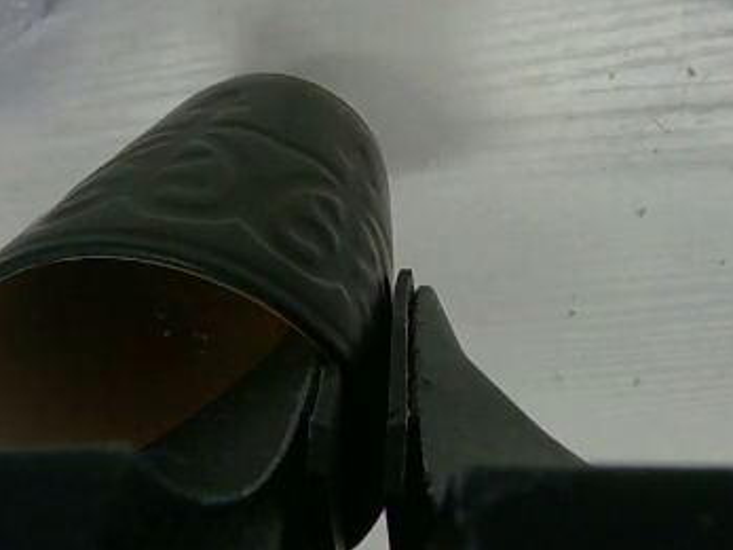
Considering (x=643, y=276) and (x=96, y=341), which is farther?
(x=643, y=276)

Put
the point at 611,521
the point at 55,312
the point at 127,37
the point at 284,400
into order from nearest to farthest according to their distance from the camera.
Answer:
the point at 611,521 → the point at 284,400 → the point at 55,312 → the point at 127,37

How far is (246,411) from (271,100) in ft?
0.263

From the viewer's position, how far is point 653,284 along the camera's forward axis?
23.1 cm

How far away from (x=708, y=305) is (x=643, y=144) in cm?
5.5

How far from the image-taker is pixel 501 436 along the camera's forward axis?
82mm

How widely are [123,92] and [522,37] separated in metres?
0.103

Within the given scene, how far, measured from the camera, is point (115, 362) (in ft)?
0.514

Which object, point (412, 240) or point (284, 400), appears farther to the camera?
point (412, 240)

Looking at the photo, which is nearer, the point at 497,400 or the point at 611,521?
the point at 611,521

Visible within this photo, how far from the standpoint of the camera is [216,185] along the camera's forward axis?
0.412 ft

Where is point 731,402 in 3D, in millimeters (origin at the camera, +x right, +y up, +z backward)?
(112, -39, -248)

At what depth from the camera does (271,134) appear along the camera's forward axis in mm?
143

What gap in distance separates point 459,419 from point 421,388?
0.010 m

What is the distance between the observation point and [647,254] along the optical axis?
0.226 meters

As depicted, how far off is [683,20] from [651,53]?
1.1 centimetres

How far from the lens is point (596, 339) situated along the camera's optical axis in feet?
0.788

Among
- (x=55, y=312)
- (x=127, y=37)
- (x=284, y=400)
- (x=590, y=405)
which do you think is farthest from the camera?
(x=590, y=405)

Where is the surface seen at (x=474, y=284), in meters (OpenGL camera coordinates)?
(0.031, -0.002, -0.234)

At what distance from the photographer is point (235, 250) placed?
0.110 meters

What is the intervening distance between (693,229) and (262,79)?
127 millimetres

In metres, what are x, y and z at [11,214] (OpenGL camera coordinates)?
(-0.098, 0.017, -0.233)

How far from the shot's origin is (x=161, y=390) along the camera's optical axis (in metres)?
0.162
